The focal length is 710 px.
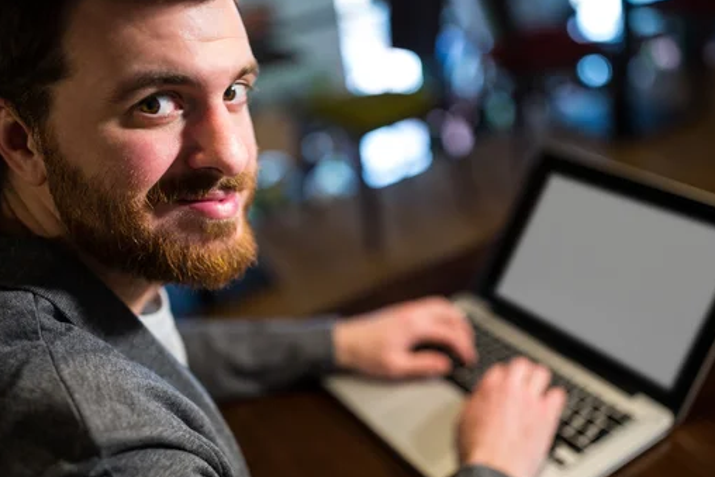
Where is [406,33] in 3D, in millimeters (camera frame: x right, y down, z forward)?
(233, -987, 3401)

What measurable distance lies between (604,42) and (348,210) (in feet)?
4.79

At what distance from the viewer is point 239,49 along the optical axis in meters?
0.69

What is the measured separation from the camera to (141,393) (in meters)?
0.59

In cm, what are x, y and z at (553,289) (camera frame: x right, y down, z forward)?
(28, 7, 102)

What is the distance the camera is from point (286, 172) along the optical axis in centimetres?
346

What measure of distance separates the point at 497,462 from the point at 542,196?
465mm

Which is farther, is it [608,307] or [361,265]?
[361,265]

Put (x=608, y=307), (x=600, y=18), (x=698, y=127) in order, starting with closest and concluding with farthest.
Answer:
(x=608, y=307)
(x=698, y=127)
(x=600, y=18)

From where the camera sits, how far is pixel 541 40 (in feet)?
10.5

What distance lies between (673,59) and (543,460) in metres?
4.10

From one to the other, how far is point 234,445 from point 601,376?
47 centimetres

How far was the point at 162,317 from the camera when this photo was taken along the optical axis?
2.86 feet

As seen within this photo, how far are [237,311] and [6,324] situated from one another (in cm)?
205

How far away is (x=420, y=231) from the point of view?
3087 millimetres

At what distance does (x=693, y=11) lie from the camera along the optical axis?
3.53 m

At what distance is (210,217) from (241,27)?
19 centimetres

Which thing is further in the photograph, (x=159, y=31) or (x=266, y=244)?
(x=266, y=244)

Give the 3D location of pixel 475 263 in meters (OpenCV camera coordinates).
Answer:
(0.21, 0.04, 1.24)

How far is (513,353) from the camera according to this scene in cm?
99

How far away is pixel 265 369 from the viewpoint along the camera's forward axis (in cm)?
101

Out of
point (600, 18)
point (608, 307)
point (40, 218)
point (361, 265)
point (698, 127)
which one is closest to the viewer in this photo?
point (40, 218)

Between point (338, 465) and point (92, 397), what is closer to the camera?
point (92, 397)
